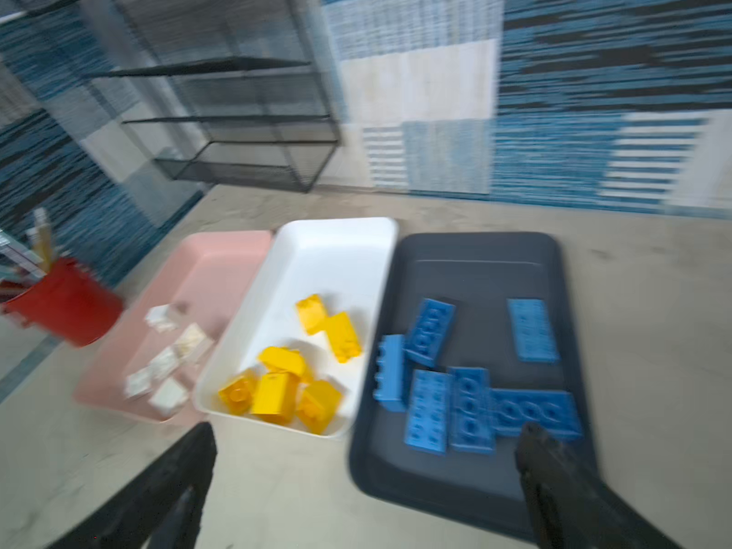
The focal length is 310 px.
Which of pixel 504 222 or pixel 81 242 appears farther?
pixel 81 242

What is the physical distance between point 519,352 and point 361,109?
1.262 ft

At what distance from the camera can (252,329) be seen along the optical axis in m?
0.409

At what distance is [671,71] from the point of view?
0.992 feet

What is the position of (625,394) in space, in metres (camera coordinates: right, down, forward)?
(0.228, 0.098, 0.271)

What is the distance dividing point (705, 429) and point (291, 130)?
61.1cm

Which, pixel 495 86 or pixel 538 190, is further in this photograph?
pixel 538 190

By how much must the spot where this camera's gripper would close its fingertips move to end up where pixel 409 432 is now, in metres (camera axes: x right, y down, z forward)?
(0.039, 0.081, 0.179)

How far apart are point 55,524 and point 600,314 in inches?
23.83

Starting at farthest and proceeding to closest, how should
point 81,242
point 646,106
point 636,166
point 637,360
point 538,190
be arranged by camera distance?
1. point 81,242
2. point 538,190
3. point 636,166
4. point 646,106
5. point 637,360

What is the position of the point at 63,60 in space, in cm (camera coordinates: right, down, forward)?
(-49.7, -33.0, 50.5)

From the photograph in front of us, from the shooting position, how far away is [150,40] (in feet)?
1.724

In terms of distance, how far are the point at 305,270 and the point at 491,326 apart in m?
0.267

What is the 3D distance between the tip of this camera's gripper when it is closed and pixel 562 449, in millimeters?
54

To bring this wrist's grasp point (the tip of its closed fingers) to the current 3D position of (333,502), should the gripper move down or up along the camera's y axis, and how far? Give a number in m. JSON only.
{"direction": "down", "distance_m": 0.141}

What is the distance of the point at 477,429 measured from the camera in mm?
260

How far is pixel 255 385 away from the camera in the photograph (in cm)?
35.2

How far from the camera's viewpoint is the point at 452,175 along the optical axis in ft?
1.588

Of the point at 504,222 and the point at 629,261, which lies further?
the point at 504,222

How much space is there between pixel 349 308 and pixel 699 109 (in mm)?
424

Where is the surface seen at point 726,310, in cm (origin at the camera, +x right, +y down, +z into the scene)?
(34.2, 3.2, 29.2)

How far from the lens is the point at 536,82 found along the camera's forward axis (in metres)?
0.356

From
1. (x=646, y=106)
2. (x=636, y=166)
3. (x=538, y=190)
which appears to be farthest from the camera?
(x=538, y=190)

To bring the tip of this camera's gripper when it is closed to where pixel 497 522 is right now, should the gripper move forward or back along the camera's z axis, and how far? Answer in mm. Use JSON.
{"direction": "forward", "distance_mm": 144}

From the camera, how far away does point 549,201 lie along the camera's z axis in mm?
446

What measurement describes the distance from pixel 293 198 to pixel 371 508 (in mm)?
485

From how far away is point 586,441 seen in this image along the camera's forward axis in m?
0.235
